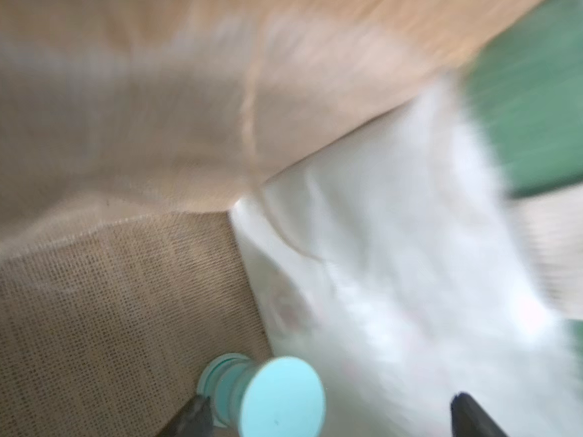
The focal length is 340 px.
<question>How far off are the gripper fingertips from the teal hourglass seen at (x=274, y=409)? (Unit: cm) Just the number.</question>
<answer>7.6</answer>
